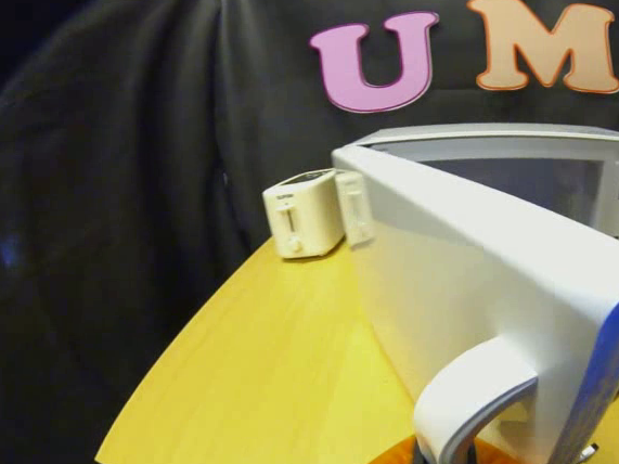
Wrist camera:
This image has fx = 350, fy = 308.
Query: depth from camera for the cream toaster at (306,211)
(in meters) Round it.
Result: It's roughly 0.65 metres from the lens.
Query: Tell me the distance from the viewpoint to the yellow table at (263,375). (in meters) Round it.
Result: I'd estimate 0.38 metres.
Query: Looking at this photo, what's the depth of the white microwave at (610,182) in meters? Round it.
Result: That's 0.28 metres.
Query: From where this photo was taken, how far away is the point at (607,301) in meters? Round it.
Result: Somewhere near 0.05 metres.
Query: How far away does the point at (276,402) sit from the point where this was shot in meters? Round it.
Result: Roughly 0.33 metres.
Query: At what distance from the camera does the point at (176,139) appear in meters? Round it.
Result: About 0.88 metres.
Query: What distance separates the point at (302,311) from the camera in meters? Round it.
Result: Its depth is about 0.50 metres.
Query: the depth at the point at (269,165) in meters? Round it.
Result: It's 0.99 metres away.
